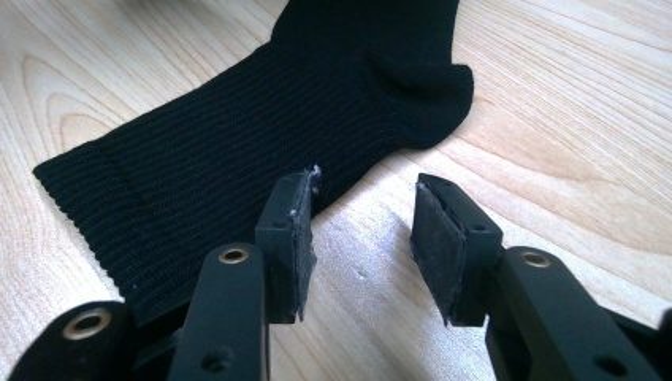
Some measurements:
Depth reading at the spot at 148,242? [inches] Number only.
3.7

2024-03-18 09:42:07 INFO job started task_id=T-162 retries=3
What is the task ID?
T-162

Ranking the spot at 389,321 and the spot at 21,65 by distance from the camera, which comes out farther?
spot at 21,65

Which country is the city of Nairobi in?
Kenya

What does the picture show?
A black ribbed sock lies on a light wood-grain surface, with the two dark jaws of a gripper in the foreground.

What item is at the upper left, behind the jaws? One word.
Sock

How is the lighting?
The scene is brightly lit, with a pale glare on the surface near the center.

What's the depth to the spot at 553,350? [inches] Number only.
1.9

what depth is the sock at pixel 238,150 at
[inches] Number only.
4.5

